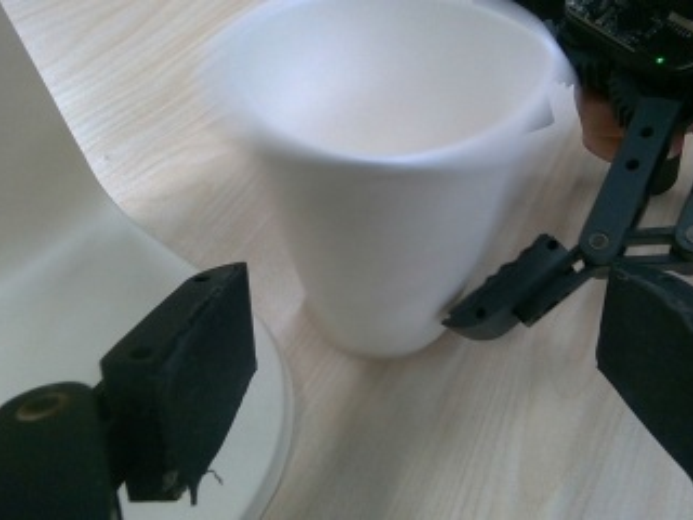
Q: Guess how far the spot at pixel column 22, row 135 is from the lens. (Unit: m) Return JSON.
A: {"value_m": 0.141}
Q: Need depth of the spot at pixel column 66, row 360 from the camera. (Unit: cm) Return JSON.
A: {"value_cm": 14.7}
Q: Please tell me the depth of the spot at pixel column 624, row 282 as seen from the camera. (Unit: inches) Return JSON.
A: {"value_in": 3.0}
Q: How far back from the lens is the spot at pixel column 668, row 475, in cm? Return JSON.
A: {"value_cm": 13.8}
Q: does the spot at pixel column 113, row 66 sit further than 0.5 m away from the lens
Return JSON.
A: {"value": false}
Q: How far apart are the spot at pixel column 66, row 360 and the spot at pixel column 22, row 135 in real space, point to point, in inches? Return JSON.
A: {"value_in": 2.6}
